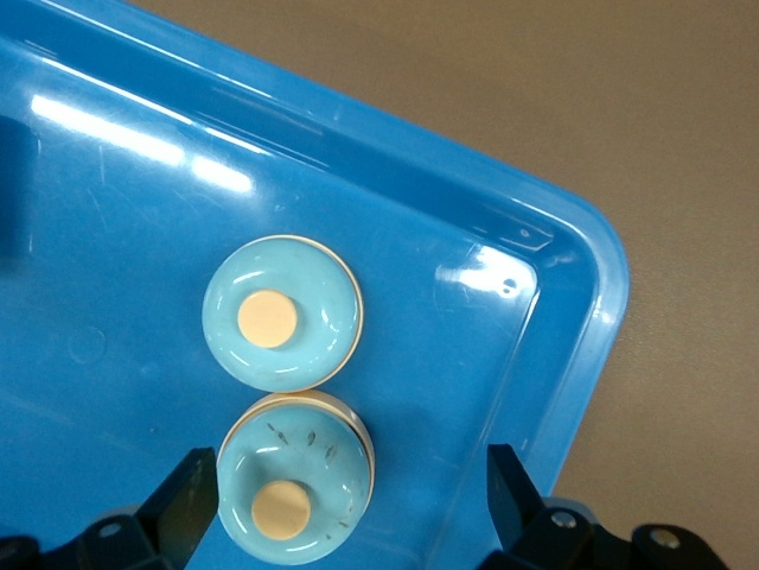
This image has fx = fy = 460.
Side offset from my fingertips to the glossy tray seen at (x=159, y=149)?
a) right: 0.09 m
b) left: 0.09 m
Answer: b
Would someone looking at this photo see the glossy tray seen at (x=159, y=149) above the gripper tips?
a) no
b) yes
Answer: b
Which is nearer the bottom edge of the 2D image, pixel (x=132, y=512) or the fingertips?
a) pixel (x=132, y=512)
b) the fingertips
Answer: a
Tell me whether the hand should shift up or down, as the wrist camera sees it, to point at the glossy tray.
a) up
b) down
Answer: a
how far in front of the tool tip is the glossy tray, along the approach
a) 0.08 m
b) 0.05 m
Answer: b
